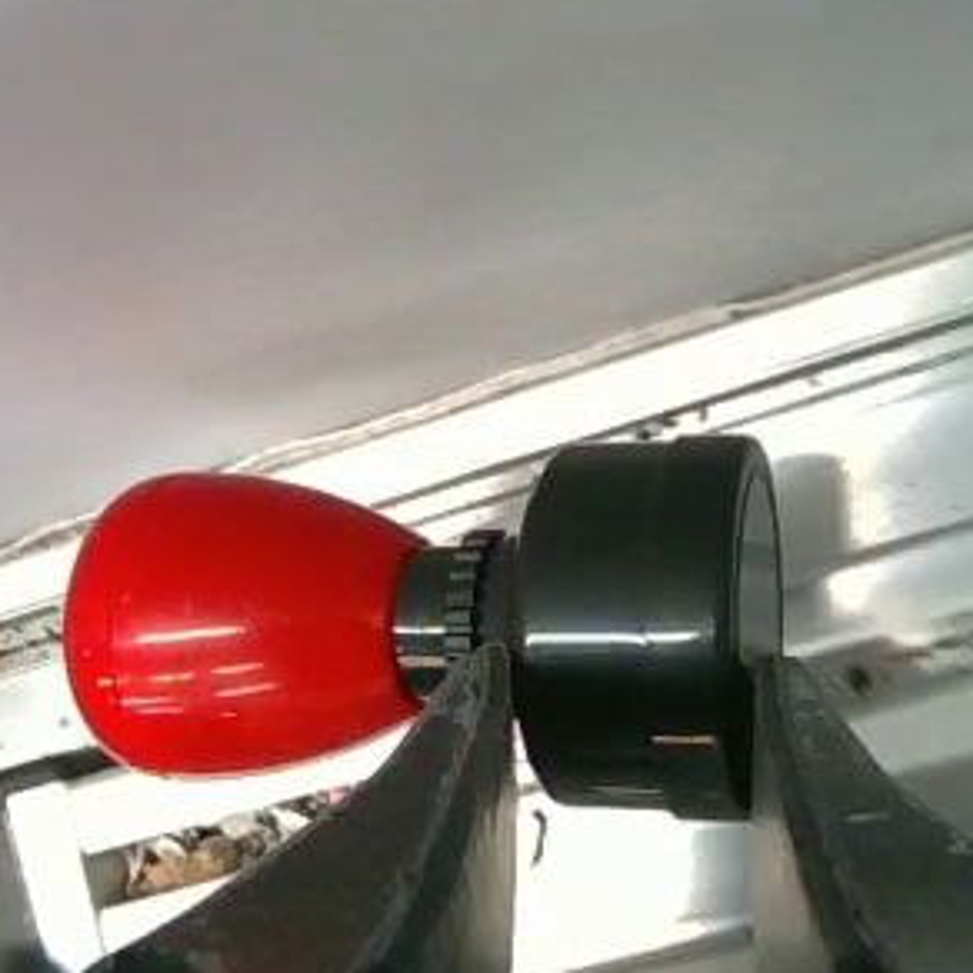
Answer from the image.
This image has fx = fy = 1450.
What would you say the width of the red knob is? A rough figure will do. Don't use digits.

Four centimetres.

